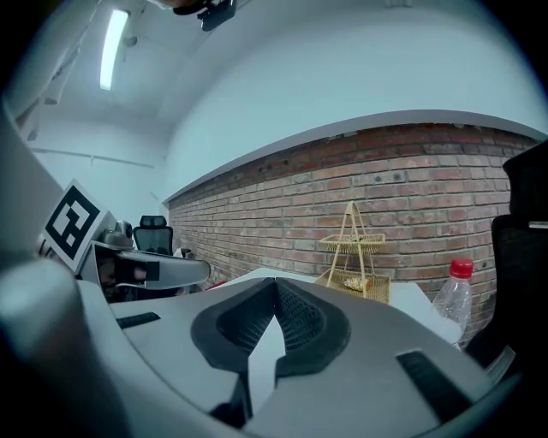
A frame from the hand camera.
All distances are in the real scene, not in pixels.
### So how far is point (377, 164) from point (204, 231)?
Point (204, 231) lies at a distance from point (377, 164) of about 1418 millimeters.

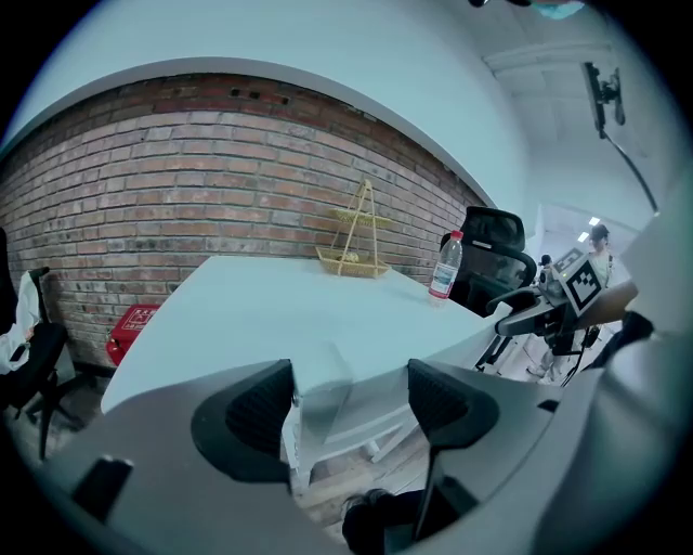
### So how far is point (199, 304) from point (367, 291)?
Point (367, 291) lies at a distance from point (199, 304) of about 372 millimeters.

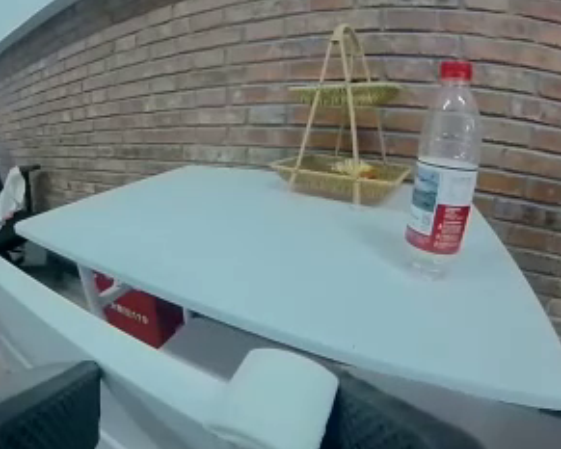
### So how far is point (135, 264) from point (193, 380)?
Point (193, 380) lies at a distance from point (135, 264) of about 282 millimeters.

